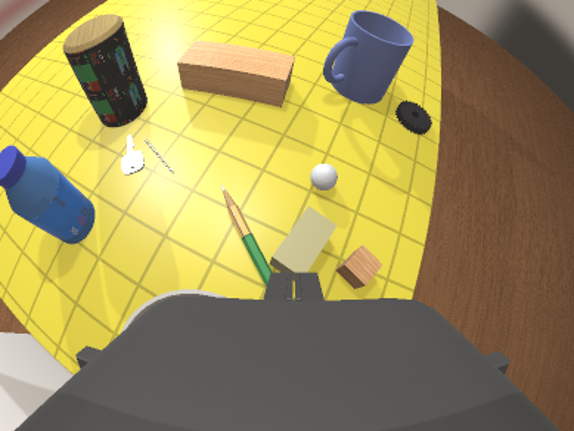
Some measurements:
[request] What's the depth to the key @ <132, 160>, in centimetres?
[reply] 25.1 centimetres
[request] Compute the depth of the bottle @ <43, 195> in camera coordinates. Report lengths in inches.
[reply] 5.8 inches
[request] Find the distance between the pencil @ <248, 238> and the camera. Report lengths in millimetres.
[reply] 231 millimetres
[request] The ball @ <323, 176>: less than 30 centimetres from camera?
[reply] yes
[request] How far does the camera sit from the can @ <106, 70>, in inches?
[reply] 7.6 inches
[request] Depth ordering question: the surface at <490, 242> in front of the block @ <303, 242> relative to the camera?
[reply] no
